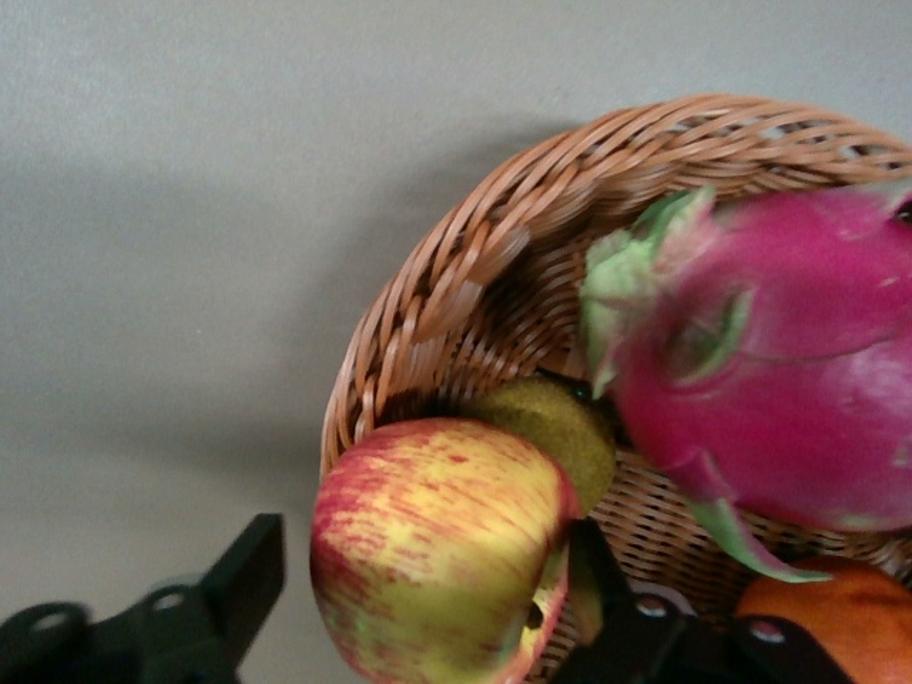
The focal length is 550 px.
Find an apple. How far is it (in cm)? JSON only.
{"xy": [445, 513], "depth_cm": 12.2}
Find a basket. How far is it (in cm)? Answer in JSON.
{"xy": [502, 331], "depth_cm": 20.7}
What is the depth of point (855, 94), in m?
0.23
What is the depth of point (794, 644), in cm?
9.7
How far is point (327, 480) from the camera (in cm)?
13.9
